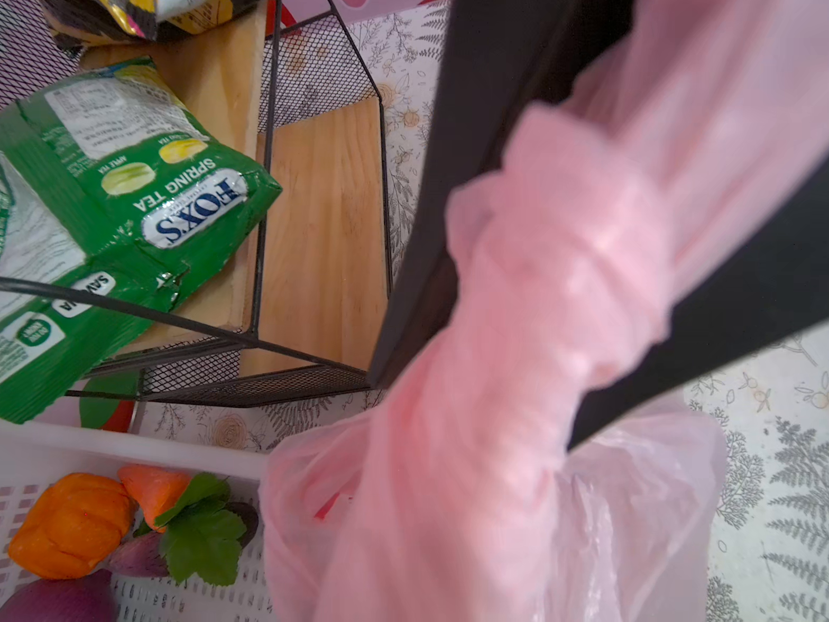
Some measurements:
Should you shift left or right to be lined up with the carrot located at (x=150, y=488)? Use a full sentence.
To line up with the carrot located at (x=150, y=488), the gripper must shift left.
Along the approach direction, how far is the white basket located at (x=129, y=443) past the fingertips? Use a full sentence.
To be level with the white basket located at (x=129, y=443), the gripper must still advance 11.5 cm.
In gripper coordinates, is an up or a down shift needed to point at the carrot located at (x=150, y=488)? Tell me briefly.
The gripper should go down.
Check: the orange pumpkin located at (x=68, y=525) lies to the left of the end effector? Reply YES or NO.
YES
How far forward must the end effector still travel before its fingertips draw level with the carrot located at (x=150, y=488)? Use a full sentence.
The axial distance from the jaws to the carrot located at (x=150, y=488) is 12.9 cm.
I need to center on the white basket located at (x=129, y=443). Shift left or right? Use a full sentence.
Horizontally, the white basket located at (x=129, y=443) is offset from the gripper to the left.
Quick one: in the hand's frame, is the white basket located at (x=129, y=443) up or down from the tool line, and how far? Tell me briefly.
Move the gripper 8.3 cm down.
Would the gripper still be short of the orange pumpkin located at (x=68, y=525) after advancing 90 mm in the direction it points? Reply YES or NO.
YES
